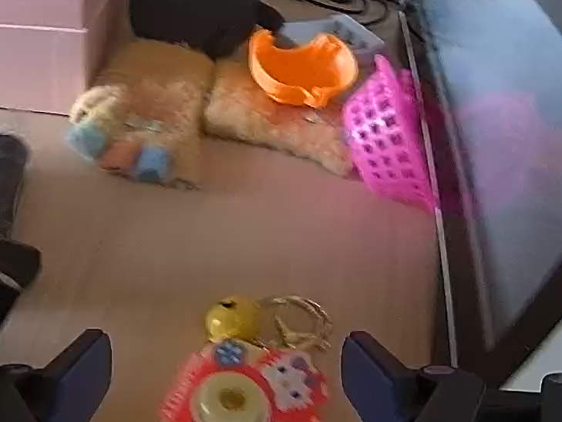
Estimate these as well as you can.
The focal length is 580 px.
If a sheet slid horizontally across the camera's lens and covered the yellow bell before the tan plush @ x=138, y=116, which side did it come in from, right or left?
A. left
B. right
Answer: B.
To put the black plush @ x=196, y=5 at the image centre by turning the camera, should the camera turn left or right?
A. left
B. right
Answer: A.
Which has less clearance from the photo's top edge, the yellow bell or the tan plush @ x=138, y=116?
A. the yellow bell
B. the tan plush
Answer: B.
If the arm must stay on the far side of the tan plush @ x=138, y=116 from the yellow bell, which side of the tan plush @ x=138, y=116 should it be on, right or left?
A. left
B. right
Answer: A.
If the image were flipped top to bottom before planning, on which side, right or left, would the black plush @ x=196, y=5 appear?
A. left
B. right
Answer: A.
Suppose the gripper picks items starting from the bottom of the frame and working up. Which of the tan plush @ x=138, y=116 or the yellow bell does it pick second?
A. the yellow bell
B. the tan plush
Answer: B.
